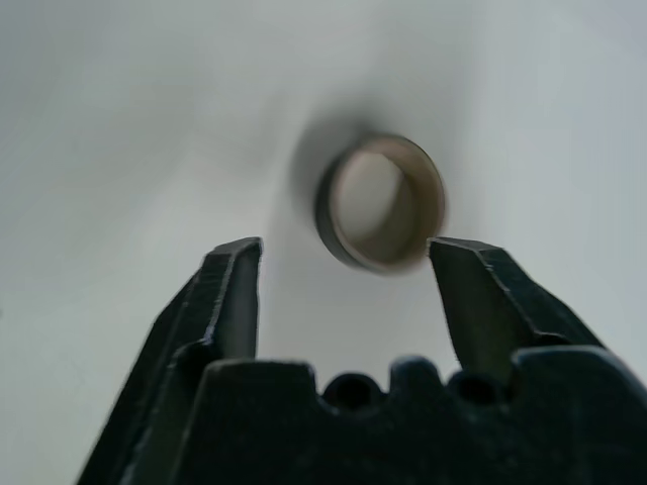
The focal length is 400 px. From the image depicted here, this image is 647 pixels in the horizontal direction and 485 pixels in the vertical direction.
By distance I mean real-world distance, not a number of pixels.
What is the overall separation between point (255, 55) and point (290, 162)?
0.04 meters

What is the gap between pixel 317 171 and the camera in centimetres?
16.3

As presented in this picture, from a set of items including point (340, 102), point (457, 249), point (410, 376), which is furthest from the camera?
point (340, 102)

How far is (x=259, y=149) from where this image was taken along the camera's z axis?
154 mm

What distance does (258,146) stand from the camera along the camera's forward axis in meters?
0.15

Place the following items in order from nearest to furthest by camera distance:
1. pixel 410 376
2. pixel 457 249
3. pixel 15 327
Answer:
pixel 410 376, pixel 457 249, pixel 15 327

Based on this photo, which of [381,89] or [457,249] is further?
[381,89]

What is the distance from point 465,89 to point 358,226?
8.7 cm

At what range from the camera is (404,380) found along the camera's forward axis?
0.198 ft

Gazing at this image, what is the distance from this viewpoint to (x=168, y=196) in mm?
142

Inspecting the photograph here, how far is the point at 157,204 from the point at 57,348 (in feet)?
0.19

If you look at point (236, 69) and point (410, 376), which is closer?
point (410, 376)

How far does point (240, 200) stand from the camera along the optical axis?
0.15 meters

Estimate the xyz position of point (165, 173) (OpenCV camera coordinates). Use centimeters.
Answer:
(-5.4, -2.3, 14.2)

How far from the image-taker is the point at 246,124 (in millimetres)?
152

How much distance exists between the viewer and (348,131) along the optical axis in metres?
0.17

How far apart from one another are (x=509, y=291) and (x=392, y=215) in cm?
10.1

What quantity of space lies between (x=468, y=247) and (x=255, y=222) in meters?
0.09

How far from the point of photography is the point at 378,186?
0.17m

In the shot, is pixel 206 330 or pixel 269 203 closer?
pixel 206 330

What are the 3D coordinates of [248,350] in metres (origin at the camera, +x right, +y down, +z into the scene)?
(-0.015, 0.023, 0.085)

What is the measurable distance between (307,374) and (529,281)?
0.04 meters

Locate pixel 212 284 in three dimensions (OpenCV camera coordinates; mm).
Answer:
(-20, 8, 74)
